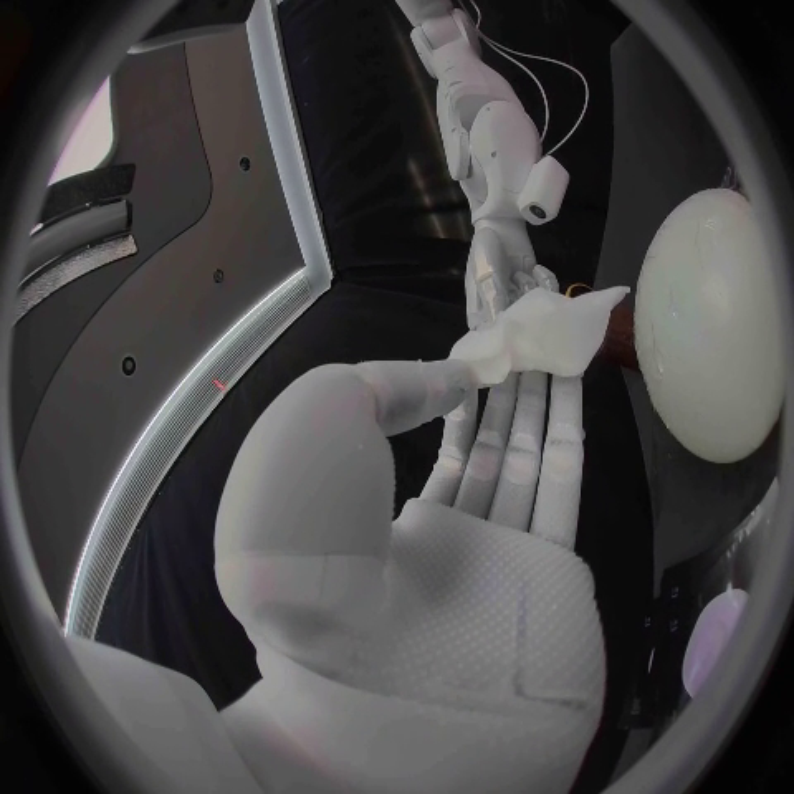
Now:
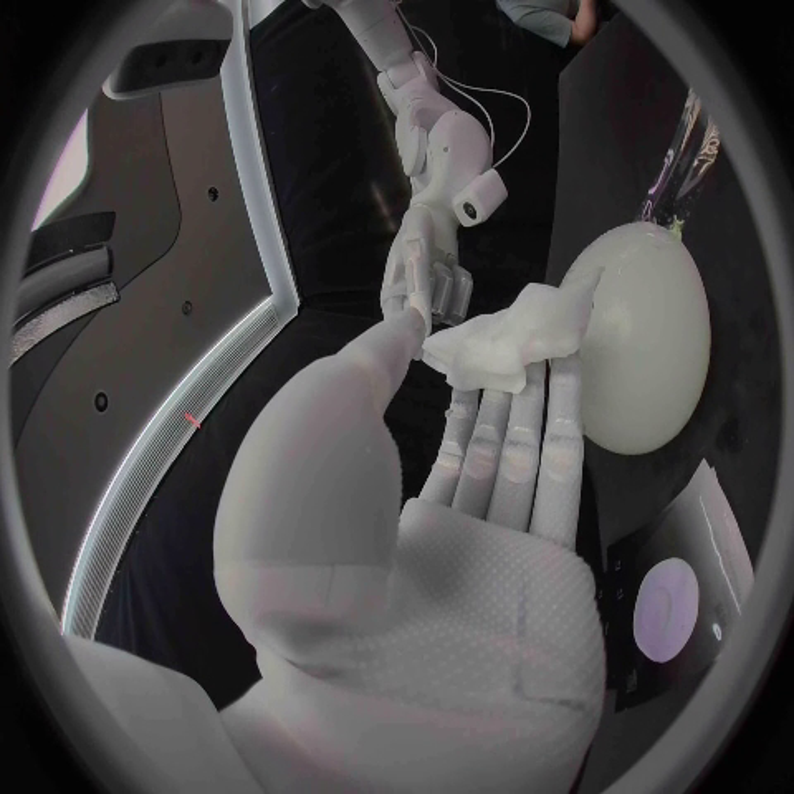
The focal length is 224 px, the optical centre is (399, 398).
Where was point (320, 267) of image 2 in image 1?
[354, 240]
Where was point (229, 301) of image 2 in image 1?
[261, 272]
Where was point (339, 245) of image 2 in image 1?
[375, 218]
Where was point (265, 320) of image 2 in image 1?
[297, 291]
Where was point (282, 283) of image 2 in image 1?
[315, 255]
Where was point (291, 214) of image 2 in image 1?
[326, 186]
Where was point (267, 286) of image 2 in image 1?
[300, 258]
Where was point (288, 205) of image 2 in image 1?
[322, 177]
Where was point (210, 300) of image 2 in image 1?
[242, 269]
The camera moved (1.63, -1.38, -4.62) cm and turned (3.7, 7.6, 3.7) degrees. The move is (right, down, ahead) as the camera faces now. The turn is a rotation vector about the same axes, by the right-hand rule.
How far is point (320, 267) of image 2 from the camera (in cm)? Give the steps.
Match in image 1: (354, 240)
Lens distortion: too large to triangulate
Depth ≈ 140.1 cm
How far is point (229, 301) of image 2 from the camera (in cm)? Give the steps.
Match in image 1: (261, 272)
Lens distortion: too large to triangulate
Depth ≈ 109.9 cm
